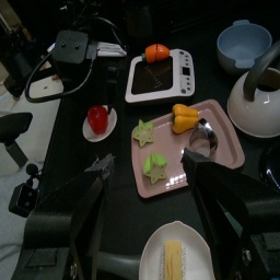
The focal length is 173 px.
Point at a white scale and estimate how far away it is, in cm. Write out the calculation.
Position in the image: (160, 74)
Opposite edges: (128, 79), (193, 73)
Span in the image = sqrt((193 - 128)^2 + (79 - 73)^2) = 65 px
True span ≈ 17.5 cm
Distance = focal length * true span / span in the image = 173 * 17.5 / 65 = 46.6 cm
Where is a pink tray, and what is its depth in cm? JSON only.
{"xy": [219, 153], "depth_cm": 34.5}
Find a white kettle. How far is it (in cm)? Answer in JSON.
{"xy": [257, 98], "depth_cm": 31.5}
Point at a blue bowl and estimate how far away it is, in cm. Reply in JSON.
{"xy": [243, 44], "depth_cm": 45.4}
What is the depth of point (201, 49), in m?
0.530
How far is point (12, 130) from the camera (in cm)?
64.4
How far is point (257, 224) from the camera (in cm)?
7.1
